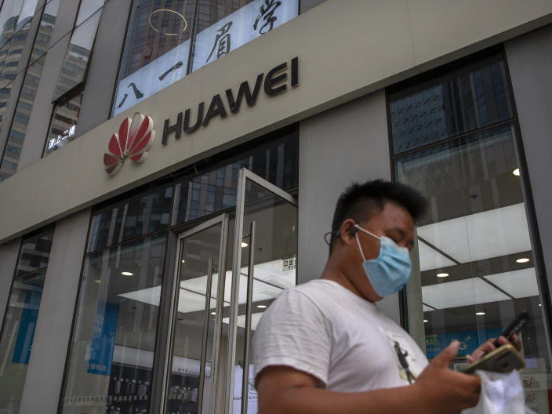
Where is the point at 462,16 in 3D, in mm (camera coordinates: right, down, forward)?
(1368, -1395, 3635)

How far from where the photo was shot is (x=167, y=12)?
6.78m

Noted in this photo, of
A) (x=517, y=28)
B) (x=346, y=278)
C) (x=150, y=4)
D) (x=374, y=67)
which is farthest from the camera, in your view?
(x=150, y=4)

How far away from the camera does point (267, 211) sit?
14.1 ft

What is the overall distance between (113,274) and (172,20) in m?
3.38

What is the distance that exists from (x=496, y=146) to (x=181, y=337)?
324 centimetres

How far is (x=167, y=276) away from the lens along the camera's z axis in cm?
522

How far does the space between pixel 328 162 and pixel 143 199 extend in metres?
2.75

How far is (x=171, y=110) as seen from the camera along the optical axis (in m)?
5.78

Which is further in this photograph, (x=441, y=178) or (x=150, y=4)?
(x=150, y=4)

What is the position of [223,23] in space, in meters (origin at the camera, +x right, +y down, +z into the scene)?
(-0.62, -2.17, 5.96)

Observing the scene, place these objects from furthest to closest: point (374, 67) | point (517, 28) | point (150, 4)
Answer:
1. point (150, 4)
2. point (374, 67)
3. point (517, 28)

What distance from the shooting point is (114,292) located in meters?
5.85

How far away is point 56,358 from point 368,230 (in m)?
5.68

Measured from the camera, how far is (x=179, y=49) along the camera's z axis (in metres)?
6.39

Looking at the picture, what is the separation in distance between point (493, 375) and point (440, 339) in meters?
2.35

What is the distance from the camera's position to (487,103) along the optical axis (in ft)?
11.7

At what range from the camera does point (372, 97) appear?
4.19m

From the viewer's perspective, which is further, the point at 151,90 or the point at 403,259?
the point at 151,90

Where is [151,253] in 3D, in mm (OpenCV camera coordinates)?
(-1389, 524, 5607)

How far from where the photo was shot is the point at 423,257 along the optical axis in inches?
138

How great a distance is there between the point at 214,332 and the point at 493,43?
302 centimetres

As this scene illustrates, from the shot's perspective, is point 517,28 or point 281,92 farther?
point 281,92
